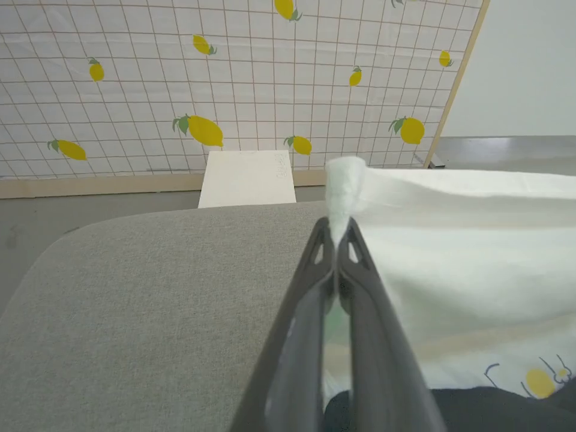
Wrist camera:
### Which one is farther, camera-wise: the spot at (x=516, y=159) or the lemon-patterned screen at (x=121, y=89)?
the spot at (x=516, y=159)

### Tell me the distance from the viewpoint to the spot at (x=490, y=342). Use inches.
~9.5 in

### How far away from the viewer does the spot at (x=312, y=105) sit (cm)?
~77.4 cm

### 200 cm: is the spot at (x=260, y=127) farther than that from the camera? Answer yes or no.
no

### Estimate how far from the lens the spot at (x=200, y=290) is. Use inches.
~11.5 in

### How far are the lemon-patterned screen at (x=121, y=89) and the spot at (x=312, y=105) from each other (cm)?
~45.6 cm

